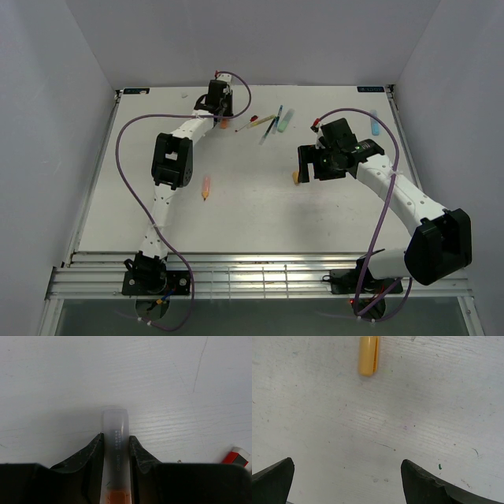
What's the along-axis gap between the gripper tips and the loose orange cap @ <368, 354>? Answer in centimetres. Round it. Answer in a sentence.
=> I'd say 12 centimeters.
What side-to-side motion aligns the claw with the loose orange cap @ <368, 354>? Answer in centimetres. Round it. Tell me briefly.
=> 2 centimeters to the right, roughly.
